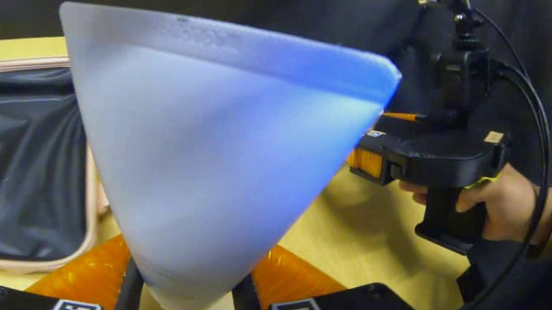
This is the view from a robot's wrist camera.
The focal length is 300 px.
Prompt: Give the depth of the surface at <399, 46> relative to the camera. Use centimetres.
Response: approximately 72 centimeters

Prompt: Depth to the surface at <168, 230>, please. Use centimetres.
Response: approximately 7 centimeters

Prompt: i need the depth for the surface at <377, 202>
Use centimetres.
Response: approximately 47 centimeters

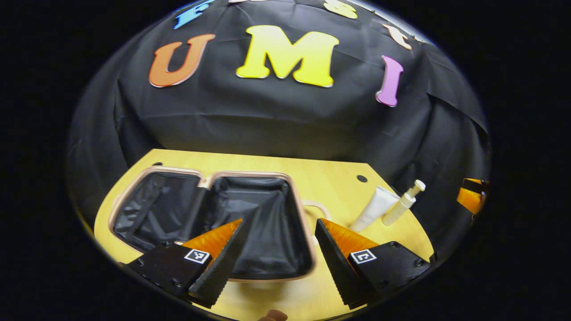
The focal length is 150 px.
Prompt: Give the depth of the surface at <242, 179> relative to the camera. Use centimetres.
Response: approximately 37 centimeters

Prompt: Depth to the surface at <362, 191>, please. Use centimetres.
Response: approximately 48 centimeters

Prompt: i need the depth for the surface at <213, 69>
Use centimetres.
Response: approximately 37 centimeters

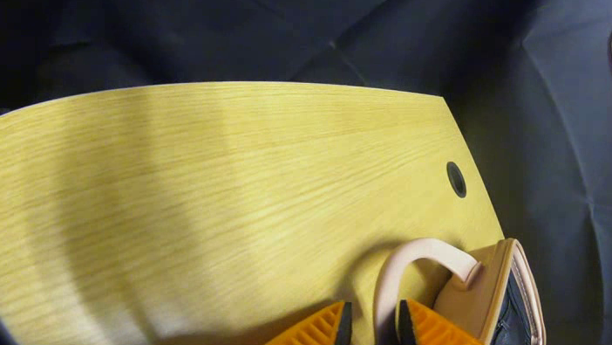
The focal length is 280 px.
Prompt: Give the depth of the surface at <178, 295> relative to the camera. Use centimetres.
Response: approximately 10 centimeters

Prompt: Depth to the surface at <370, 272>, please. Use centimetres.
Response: approximately 17 centimeters

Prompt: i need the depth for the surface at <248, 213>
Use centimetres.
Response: approximately 14 centimeters

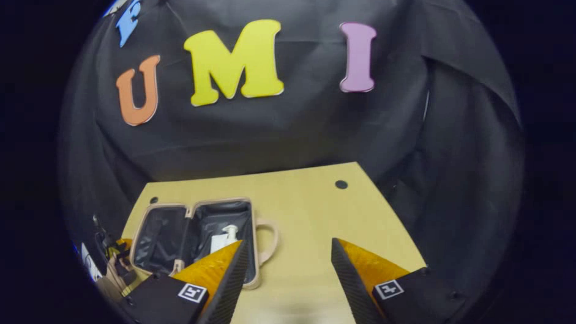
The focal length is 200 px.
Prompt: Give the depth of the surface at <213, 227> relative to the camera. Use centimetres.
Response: approximately 57 centimeters

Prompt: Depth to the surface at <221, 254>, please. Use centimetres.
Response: approximately 12 centimeters

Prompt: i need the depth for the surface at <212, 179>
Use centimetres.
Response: approximately 82 centimeters

